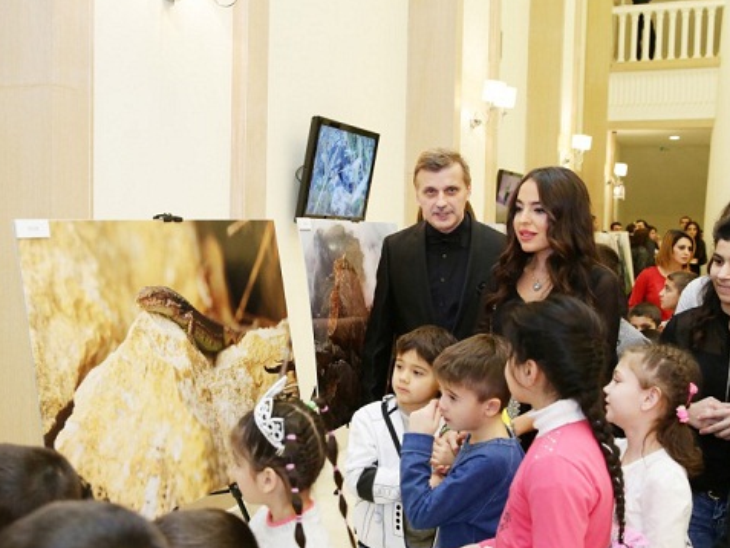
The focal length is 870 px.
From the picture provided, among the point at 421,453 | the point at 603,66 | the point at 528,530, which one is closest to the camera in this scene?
the point at 528,530

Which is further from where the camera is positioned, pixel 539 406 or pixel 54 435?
pixel 54 435

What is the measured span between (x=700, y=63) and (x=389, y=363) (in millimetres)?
16337

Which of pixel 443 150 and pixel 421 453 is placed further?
pixel 443 150

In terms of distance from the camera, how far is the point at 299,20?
6762 mm

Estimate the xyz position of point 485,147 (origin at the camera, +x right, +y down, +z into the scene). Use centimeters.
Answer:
(154, -162, 1135)

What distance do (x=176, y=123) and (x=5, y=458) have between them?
3300mm

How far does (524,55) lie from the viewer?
1528 cm

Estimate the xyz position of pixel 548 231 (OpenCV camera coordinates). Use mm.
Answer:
(694, -159, 3361)

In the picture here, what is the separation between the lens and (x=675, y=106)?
18.8 m

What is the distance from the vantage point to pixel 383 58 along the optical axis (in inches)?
340

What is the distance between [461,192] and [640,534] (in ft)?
5.90

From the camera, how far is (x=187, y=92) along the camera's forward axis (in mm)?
5172

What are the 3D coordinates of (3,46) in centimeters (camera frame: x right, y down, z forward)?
(-160, -101, 381)

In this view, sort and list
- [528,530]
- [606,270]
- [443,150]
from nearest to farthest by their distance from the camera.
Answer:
[528,530], [606,270], [443,150]

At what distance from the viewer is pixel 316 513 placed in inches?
93.9

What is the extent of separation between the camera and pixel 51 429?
3.05m

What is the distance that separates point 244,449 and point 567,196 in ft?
5.35

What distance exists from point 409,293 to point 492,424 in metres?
1.60

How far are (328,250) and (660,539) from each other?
3151 mm

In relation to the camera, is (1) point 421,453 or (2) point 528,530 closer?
(2) point 528,530

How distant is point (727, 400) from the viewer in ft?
11.0

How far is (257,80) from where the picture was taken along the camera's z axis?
5.97 m
